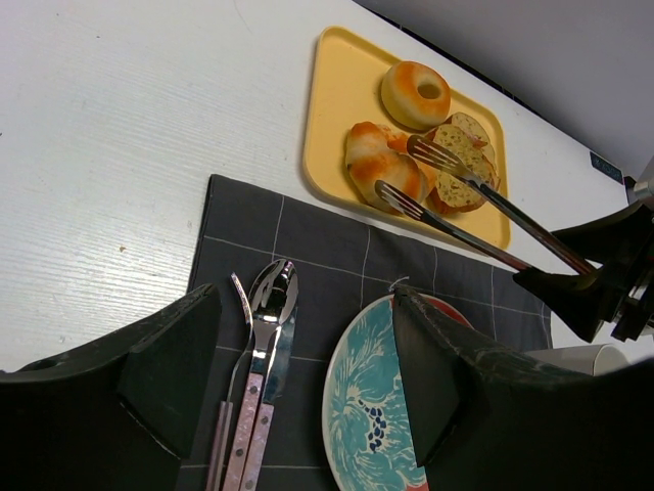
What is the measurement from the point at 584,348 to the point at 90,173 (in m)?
0.49

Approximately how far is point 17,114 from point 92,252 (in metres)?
0.12

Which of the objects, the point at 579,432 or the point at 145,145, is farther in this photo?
the point at 145,145

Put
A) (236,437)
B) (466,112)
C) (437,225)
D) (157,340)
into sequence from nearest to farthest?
(157,340), (236,437), (437,225), (466,112)

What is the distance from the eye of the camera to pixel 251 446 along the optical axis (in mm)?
306

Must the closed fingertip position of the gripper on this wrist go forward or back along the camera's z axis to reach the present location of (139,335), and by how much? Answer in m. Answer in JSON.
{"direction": "back", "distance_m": 0.056}

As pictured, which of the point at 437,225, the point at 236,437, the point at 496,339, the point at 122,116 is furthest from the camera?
the point at 496,339

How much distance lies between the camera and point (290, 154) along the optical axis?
0.40 m

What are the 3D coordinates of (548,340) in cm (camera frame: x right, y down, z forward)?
(30.2, 12.0, 52.5)

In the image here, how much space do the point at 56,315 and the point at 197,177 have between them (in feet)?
0.50

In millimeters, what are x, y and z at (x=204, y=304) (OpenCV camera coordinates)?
(-37, 18, 129)

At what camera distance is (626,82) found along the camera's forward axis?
0.61 meters

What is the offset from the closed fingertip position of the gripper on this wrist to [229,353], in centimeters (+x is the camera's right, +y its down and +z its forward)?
(-6.6, 6.6, 17.1)

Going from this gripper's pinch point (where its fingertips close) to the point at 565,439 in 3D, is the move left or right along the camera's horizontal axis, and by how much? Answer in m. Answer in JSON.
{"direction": "right", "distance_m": 0.036}

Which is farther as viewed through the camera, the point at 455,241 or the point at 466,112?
the point at 466,112

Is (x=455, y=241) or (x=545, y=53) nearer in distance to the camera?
(x=455, y=241)

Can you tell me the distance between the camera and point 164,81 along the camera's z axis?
0.36 meters

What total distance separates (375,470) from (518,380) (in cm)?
33.2

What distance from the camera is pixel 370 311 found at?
14.58 inches

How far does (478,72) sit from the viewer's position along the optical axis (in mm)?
641

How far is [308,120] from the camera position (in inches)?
16.57

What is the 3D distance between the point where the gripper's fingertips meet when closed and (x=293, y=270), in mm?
201

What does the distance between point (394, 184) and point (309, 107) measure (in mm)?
126

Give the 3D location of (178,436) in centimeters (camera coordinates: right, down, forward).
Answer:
(-3.7, 5.0, 10.6)

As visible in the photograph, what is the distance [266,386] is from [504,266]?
35.6cm

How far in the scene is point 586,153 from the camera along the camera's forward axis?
0.73 metres

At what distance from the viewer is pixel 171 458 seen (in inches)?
3.99
